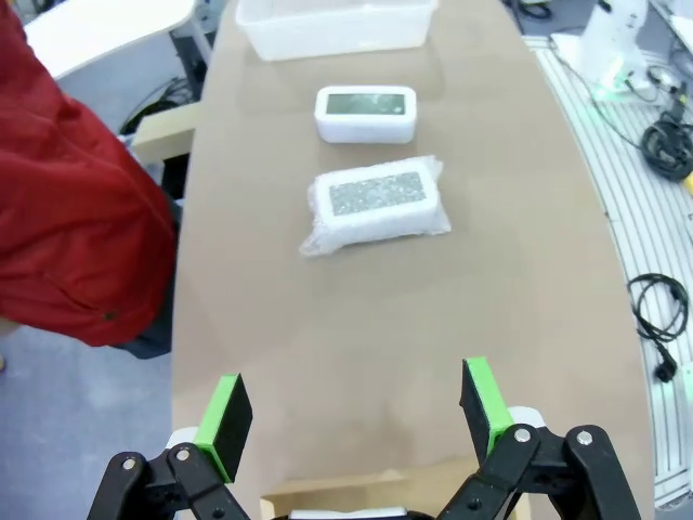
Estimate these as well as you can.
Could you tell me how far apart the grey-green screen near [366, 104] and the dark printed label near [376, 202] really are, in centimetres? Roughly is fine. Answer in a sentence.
The distance of the grey-green screen near [366, 104] from the dark printed label near [376, 202] is about 16 centimetres.
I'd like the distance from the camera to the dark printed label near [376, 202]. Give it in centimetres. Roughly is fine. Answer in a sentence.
In camera coordinates, the dark printed label near [376, 202] has a depth of 44 centimetres.
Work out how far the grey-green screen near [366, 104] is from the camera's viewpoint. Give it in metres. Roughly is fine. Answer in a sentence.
The grey-green screen near [366, 104] has a depth from the camera of 0.51 metres.
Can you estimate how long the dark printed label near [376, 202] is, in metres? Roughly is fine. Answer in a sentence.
The estimated length of the dark printed label near [376, 202] is 0.11 metres.
